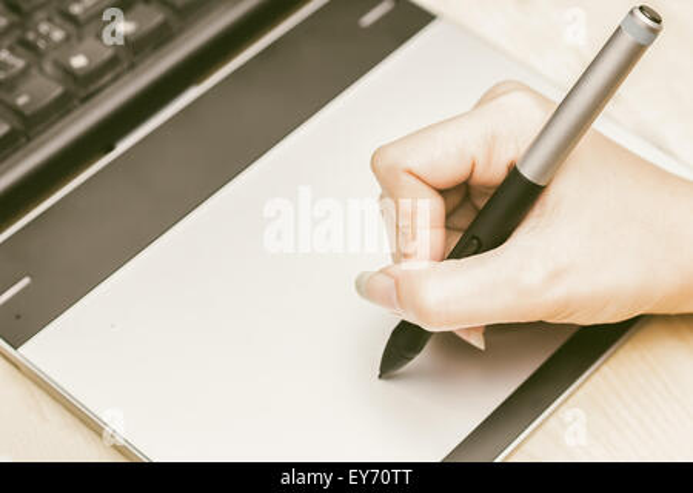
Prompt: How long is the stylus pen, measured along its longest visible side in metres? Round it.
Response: Approximately 0.13 m

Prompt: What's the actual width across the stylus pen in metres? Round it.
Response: Approximately 0.01 m

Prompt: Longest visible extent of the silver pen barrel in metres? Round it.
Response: Approximately 0.06 m

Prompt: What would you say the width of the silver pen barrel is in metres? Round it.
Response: Approximately 0.01 m

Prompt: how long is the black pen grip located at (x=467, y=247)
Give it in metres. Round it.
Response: Approximately 0.07 m

